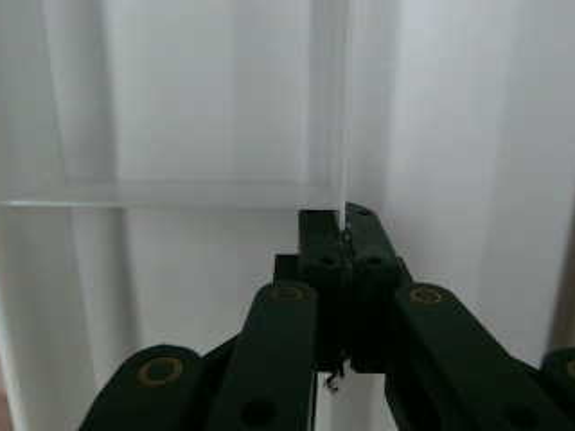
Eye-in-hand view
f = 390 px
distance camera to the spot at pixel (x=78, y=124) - 171 mm
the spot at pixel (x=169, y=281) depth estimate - 180 mm
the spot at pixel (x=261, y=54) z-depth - 157 mm
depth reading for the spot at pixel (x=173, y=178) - 172 mm
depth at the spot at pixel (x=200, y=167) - 170 mm
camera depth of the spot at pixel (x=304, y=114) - 161 mm
